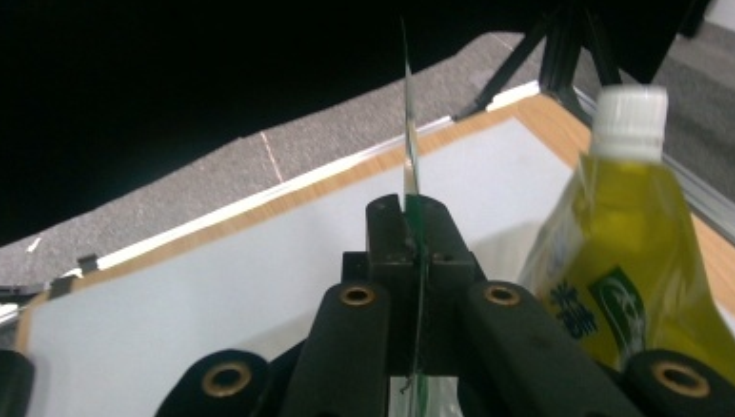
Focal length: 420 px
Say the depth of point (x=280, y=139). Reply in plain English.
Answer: I'd say 1.47 meters.
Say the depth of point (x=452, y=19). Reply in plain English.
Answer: I'd say 1.28 meters.
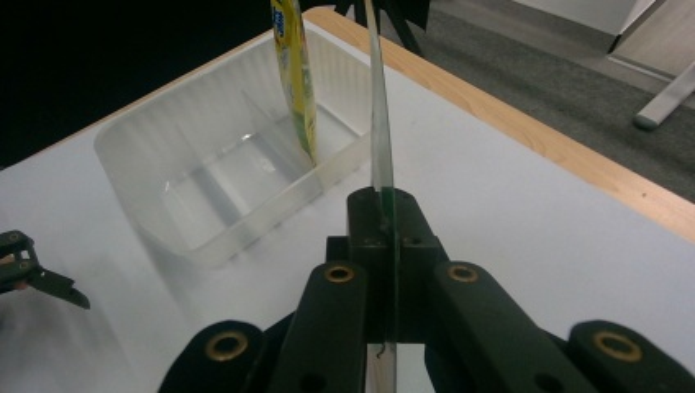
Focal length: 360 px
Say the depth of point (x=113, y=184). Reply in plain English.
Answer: I'd say 0.28 meters.
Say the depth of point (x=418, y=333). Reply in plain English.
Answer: I'd say 0.08 meters.
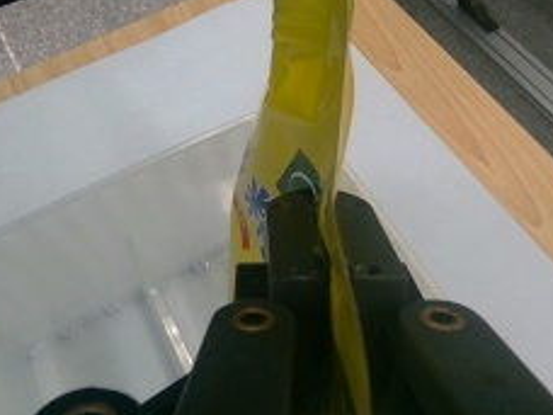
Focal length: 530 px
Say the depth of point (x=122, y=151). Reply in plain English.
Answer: I'd say 0.33 meters.
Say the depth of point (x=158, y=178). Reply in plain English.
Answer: I'd say 0.23 meters.
